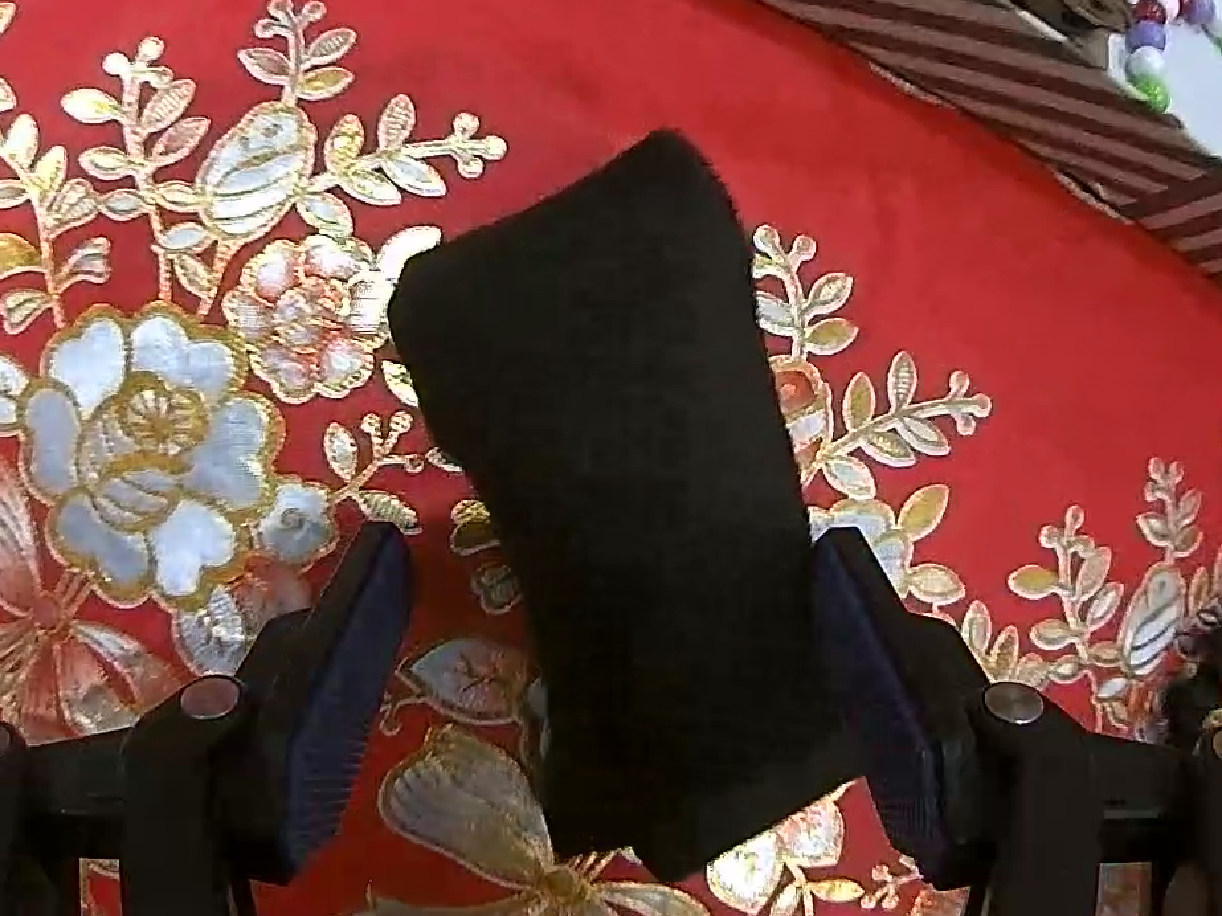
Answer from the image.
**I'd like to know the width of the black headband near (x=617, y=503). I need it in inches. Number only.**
1.7

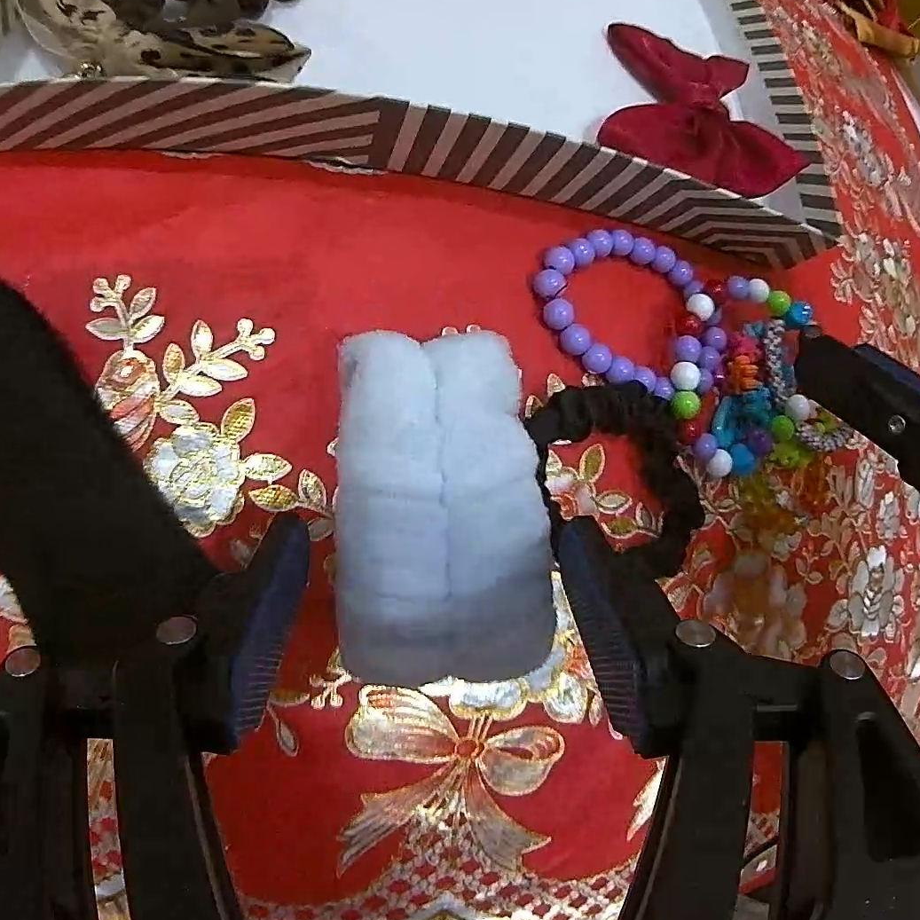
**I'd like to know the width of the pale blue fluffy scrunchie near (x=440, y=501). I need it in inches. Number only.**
1.8

